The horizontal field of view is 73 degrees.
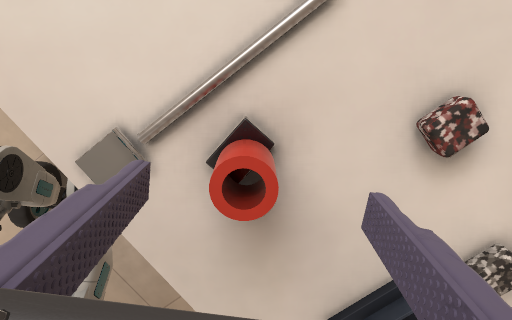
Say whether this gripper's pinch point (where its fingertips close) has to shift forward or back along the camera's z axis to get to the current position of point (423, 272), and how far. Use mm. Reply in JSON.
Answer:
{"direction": "back", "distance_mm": 71}

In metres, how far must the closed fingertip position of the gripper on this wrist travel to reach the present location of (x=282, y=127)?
0.08

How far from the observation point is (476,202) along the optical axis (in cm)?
28.3

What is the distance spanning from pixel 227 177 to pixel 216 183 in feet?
0.12

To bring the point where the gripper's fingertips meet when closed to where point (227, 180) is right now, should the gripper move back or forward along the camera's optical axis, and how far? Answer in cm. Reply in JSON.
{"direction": "forward", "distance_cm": 4.3}

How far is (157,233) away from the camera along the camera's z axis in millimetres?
291

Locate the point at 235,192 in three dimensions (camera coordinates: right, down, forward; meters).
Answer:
(-0.015, 0.023, 0.247)

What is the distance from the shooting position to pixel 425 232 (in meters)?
0.16

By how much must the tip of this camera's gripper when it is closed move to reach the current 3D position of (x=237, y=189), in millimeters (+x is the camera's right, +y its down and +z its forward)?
(-15, 0, 47)

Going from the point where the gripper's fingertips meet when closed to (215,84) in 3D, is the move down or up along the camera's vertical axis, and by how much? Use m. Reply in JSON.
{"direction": "up", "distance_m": 0.075}

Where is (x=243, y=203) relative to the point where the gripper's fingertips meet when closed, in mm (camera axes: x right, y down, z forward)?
(-10, 8, 25)

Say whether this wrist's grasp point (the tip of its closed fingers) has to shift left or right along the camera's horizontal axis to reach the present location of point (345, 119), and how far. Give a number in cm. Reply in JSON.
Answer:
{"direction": "right", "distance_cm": 6.6}

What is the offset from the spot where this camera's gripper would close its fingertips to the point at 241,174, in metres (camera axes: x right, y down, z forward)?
(-0.012, -0.010, 0.057)

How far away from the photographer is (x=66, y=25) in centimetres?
24.6

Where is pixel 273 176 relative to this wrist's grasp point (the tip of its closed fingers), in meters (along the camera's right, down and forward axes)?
(0.009, -0.011, 0.010)

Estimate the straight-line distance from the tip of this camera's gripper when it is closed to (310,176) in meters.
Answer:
0.08

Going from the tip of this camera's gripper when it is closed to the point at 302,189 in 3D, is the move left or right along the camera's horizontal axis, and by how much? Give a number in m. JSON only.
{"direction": "right", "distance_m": 0.036}

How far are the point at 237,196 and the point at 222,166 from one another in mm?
35

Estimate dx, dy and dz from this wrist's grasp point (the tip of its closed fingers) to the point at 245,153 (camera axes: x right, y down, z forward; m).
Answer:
(-0.008, -0.025, 0.011)

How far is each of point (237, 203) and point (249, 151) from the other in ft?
0.12
